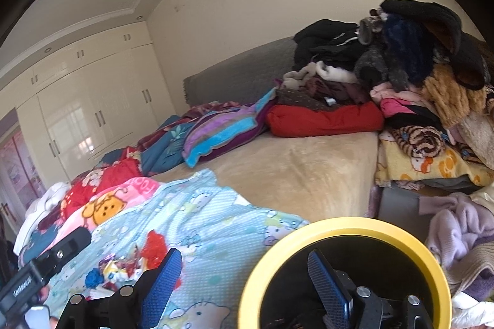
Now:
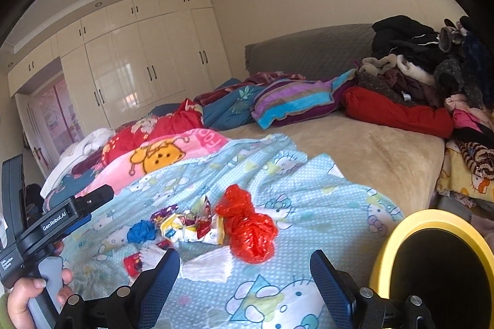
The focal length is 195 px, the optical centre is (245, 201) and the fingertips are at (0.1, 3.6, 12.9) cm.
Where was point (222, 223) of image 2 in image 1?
[146, 263]
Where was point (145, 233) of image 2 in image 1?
[95, 279]
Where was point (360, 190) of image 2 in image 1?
[259, 214]
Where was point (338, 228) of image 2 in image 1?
[234, 255]
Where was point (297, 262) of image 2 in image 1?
[198, 288]
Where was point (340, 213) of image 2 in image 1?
[237, 240]
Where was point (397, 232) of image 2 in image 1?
[271, 253]
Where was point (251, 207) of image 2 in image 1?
[164, 247]
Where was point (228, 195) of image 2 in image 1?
[148, 240]
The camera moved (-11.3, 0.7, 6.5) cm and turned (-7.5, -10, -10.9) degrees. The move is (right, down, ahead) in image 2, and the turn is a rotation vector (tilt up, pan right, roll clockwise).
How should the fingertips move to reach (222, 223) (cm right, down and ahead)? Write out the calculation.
Same point in image 1: (146, 263)
Lens distortion: too large to triangulate
Estimated depth ≈ 31.1 cm
Right of the camera = (x - centre x) × depth / focal length = (222 - 245) × 31.1 / 195 = -3.7 cm
Down from the camera = (y - centre y) × depth / focal length = (223 - 201) × 31.1 / 195 = 3.5 cm
From the fingertips = (right, down, depth) - fingertips = (-3.7, 3.5, 31.1) - (0.1, 3.6, 12.9) = (-3.8, -0.1, 18.2) cm
Would the fingertips close on that exact spot? no
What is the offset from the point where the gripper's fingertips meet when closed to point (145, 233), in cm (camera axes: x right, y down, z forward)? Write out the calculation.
Same point in image 1: (95, 279)
Lens distortion: too large to triangulate
Estimated depth ≈ 32.2 cm
Right of the camera ≈ -18.5 cm
Down from the camera ≈ 6.0 cm
From the fingertips = (right, down, depth) - fingertips = (-18.5, 6.0, 32.2) - (0.1, 3.6, 12.9) = (-18.6, 2.4, 19.3) cm
Would the fingertips close on that exact spot? no
